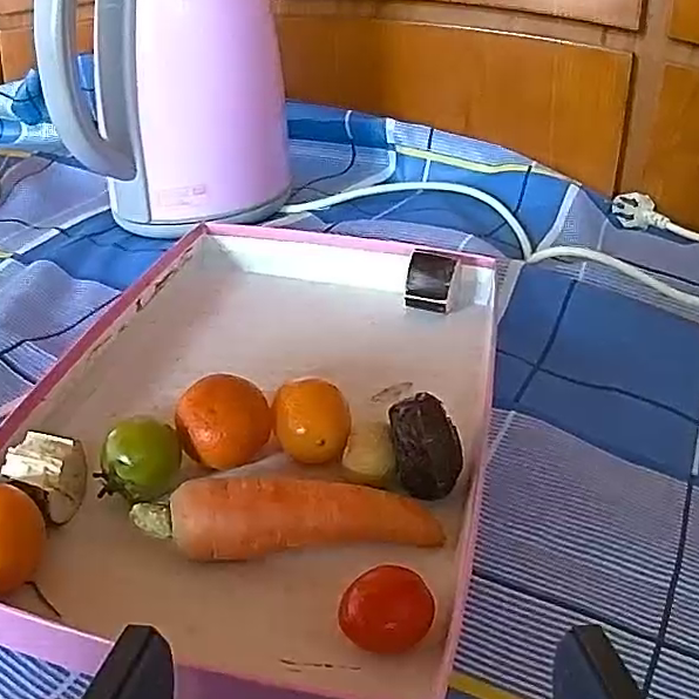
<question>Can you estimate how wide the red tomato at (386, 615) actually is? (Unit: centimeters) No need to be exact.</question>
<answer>approx. 3 centimeters</answer>
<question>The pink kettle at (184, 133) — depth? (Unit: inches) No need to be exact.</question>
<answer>approx. 18 inches</answer>
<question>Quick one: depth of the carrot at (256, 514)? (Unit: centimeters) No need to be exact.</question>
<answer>approx. 25 centimeters</answer>
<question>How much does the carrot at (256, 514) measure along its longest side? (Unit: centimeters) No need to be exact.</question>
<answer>approx. 11 centimeters</answer>
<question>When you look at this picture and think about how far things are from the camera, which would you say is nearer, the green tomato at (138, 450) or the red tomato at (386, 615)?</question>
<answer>the red tomato</answer>
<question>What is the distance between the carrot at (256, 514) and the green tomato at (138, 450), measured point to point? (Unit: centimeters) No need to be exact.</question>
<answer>approx. 6 centimeters</answer>
